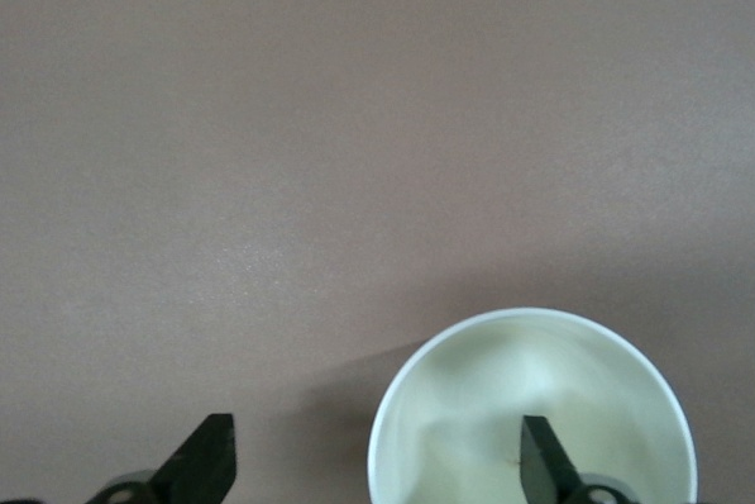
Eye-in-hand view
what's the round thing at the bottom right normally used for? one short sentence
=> It's normally used for holding food or drink.
Measured only along the gripper's pointing direction, how far away from the fingertips is the cup near column 506, row 419?
=> 2.8cm.
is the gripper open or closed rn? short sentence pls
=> The gripper is open, with its two fingers spread apart.
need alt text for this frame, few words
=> Wrist view of gripper over white round container
Q: lateral offset of the cup near column 506, row 419 from the end effector's fingertips.
=> 4.9cm to the right.
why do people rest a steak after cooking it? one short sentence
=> Resting helps the meat hold on to its juices when it's cut.
